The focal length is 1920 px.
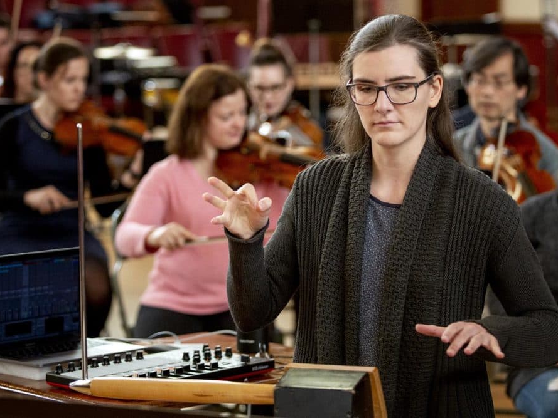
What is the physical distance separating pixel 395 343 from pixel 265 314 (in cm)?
29

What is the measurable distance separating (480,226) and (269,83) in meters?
5.28

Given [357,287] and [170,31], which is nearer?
[357,287]

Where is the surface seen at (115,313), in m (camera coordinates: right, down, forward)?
(-0.80, 0.51, 9.39)

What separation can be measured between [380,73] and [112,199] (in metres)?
4.10

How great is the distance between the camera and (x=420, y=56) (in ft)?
11.1

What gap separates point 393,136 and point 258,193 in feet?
9.50

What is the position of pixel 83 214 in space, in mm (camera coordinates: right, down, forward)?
(-358, 10, 3501)

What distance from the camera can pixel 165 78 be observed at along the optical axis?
542 inches

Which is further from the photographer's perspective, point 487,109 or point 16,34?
point 16,34

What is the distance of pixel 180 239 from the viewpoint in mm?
5421

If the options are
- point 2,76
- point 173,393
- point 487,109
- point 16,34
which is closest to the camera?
point 173,393

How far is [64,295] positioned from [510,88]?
121 inches

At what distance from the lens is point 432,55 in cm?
343

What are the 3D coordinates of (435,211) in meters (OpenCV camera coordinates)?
(0.27, 0.00, 3.35)

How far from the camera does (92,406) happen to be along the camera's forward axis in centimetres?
252

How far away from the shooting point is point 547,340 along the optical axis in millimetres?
3240

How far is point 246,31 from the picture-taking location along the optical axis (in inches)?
663

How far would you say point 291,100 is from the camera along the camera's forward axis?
973cm

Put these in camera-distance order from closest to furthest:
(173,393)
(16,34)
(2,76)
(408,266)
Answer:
(173,393) < (408,266) < (2,76) < (16,34)

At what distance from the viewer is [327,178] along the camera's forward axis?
3.58m

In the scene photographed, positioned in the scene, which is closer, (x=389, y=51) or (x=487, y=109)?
(x=389, y=51)

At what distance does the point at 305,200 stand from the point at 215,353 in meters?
0.47
